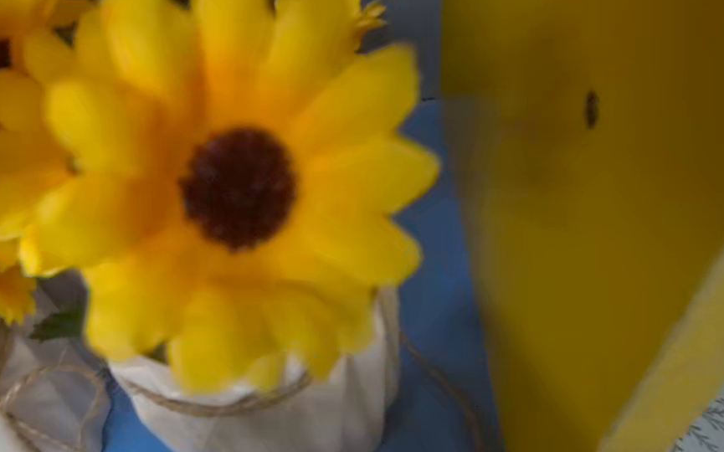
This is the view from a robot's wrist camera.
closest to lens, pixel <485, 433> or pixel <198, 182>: pixel <198, 182>
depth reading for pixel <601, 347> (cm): 11
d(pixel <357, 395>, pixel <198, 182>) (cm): 11
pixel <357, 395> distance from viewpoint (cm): 16
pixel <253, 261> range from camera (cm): 6
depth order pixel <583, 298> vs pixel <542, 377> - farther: pixel <542, 377>
